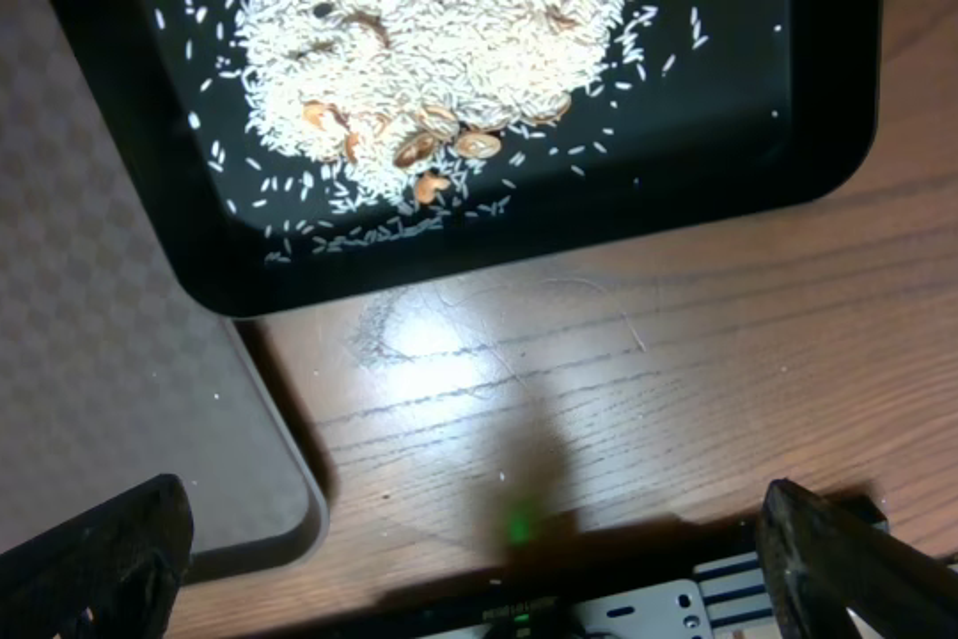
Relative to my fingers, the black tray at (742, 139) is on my right.
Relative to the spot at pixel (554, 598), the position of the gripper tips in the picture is higher.
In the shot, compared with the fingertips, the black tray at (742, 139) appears higher.
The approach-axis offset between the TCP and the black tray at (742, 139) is 0.179 m.
